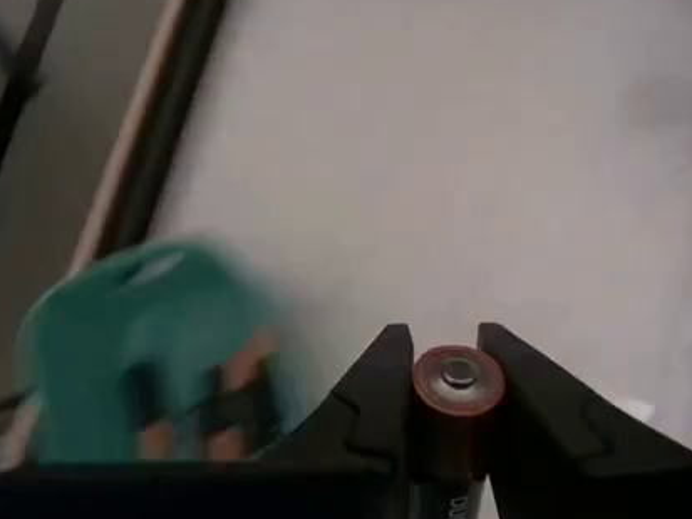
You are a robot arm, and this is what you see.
(1) At which pixel can you see a battery, and how far away, in inches?
Solution: (x=449, y=389), 3 in
(2) What distance separates pixel (x=583, y=176) from the camera? [inches] Round it.
Solution: Approximately 10 in
